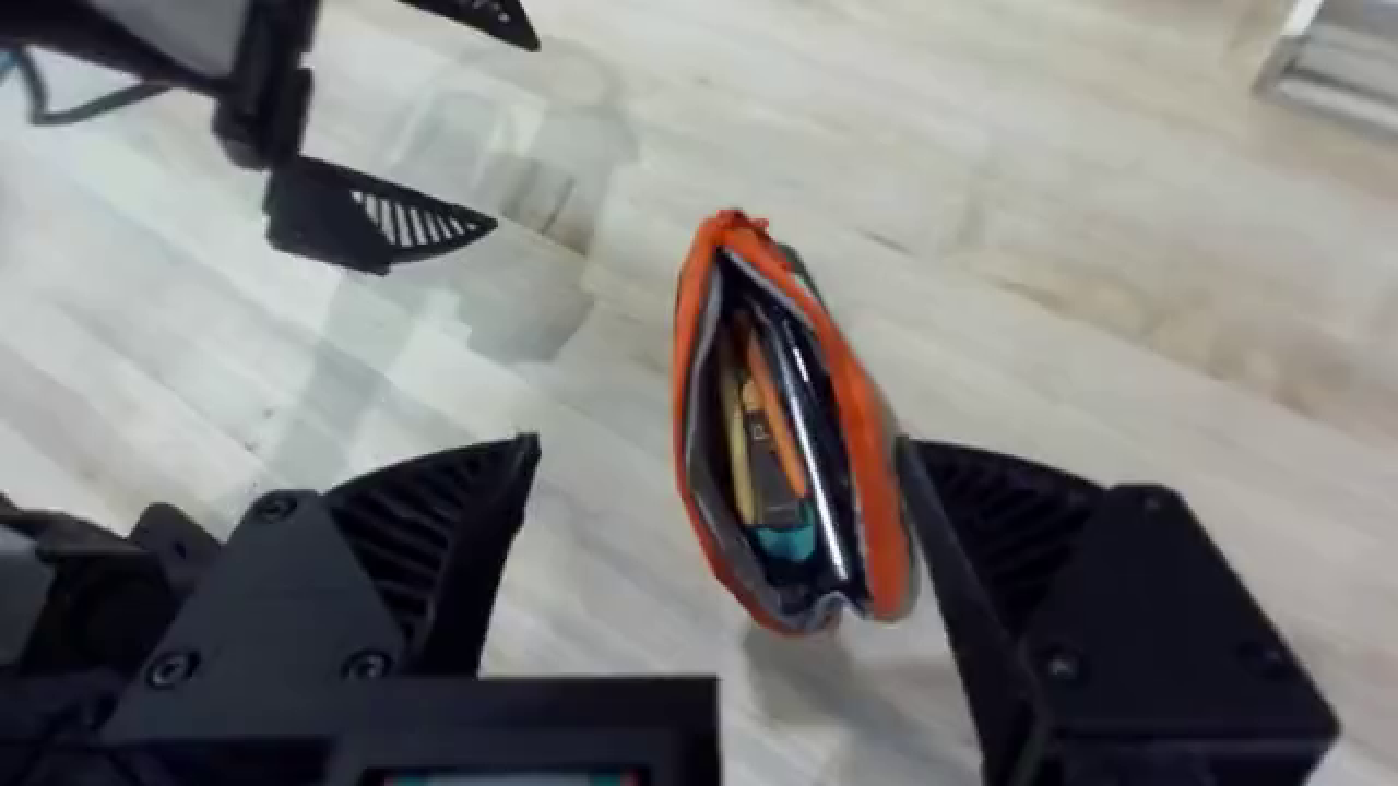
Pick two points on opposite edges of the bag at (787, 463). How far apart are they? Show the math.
Actual size ~ 21.0 cm
Endpoints: (748, 220), (814, 629)
Size in the image = sqrt((814 - 748)**2 + (629 - 220)**2) = 414 px
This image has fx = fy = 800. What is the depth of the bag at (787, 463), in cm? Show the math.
Depth = focal length * actual size / size in the image = 800 * 21.0 / 414 = 40.6 cm
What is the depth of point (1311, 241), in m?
0.423
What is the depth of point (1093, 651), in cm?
11.0
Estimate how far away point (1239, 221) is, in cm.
43.4
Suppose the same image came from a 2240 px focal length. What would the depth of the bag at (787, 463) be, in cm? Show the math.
Depth = focal length * actual size / size in the image = 2240 * 21.0 / 414 = 113.6 cm
